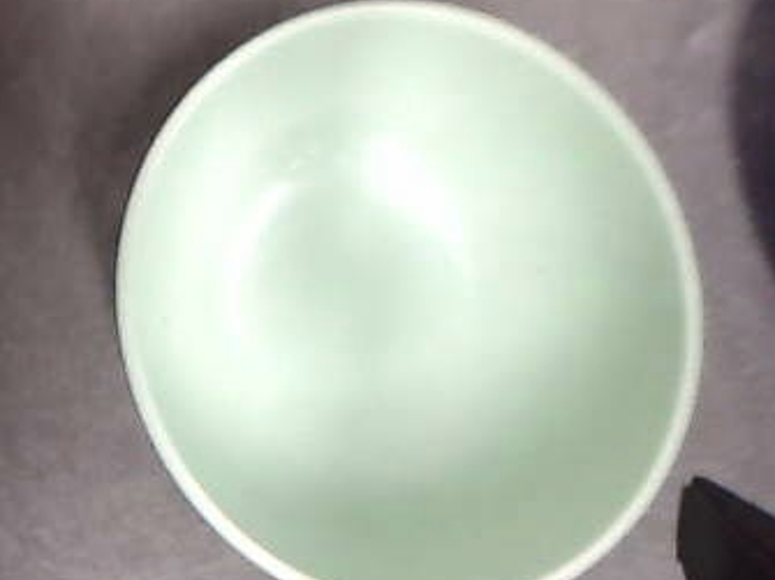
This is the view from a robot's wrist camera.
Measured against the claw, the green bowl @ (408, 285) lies right.
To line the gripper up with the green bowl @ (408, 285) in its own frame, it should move 3cm right and 4cm down.
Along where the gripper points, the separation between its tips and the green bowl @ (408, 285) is 16cm.
